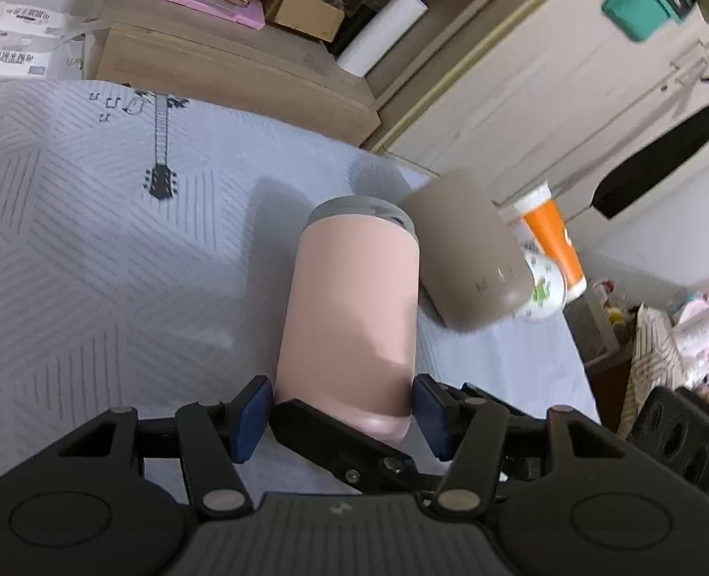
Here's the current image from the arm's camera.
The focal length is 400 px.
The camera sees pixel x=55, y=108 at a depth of 164 millimetres.
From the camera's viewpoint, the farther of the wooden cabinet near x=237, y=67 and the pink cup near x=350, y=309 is the wooden cabinet.
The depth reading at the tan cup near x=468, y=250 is 251 millimetres.
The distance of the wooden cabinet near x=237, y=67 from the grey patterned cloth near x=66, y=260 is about 438 millimetres.
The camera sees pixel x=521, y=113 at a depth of 619 millimetres.
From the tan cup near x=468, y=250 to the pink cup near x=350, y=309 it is 126 millimetres.
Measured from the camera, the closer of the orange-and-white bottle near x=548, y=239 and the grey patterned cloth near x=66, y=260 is the grey patterned cloth.
